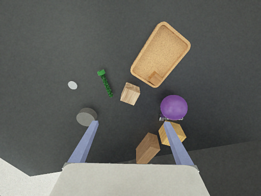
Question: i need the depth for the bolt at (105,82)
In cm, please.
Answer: About 23.0 cm

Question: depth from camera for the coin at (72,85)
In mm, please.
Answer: About 246 mm

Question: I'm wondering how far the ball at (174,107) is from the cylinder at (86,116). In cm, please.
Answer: About 21.0 cm

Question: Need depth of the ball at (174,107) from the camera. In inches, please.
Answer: About 8.3 in

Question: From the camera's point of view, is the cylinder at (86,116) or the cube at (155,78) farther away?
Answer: The cylinder

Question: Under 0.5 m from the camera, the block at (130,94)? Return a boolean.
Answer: True

